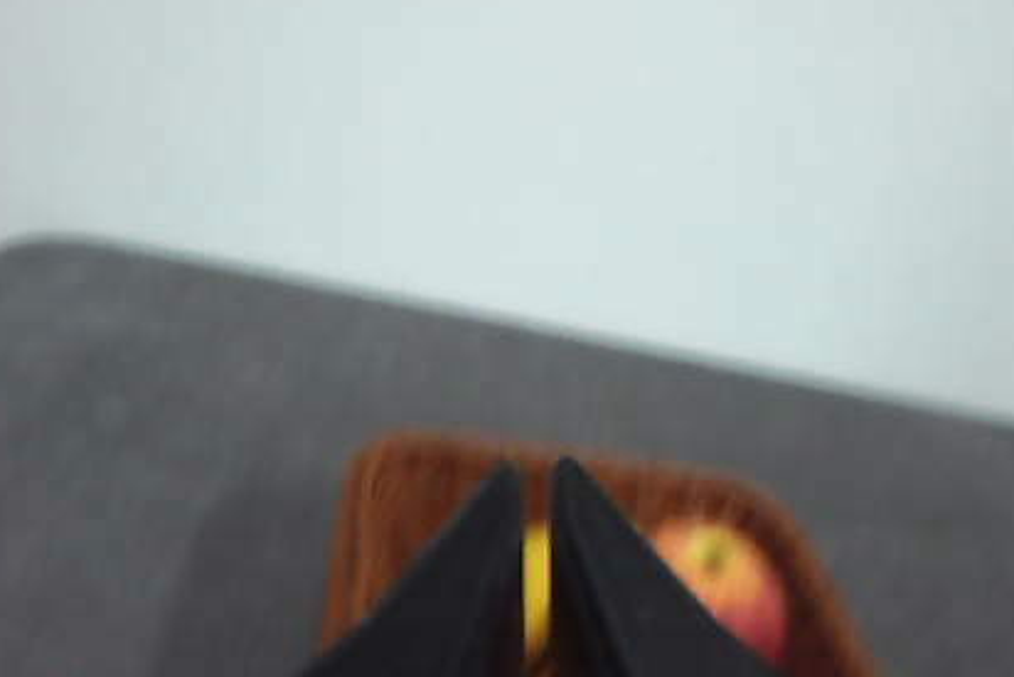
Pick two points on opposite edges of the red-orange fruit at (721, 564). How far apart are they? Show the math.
Actual size ≈ 5.8 cm
Endpoints: (678, 517), (787, 637)
Apparent size = sqrt((787 - 678)^2 + (637 - 517)^2) = 162 px
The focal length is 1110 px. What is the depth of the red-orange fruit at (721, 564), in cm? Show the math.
Depth = focal length * actual size / apparent size = 1110 * 5.8 / 162 = 39.7 cm
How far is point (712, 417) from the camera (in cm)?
72.2
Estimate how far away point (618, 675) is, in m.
0.080
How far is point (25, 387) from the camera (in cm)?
56.9
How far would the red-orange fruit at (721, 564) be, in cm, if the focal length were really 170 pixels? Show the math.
Depth = focal length * actual size / apparent size = 170 * 5.8 / 162 = 6.1 cm
